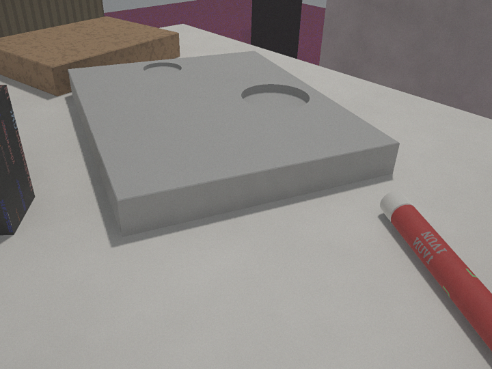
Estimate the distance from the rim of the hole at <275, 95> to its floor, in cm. 0.6 centimetres
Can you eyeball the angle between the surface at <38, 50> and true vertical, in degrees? 90 deg
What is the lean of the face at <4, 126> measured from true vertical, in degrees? 0 deg
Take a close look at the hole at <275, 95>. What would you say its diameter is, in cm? 5.0 centimetres
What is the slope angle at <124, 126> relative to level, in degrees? 0 deg
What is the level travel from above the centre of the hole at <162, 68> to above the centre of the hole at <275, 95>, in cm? 10.7 centimetres
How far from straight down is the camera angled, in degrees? 58 deg
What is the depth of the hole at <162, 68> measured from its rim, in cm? 0.3 centimetres
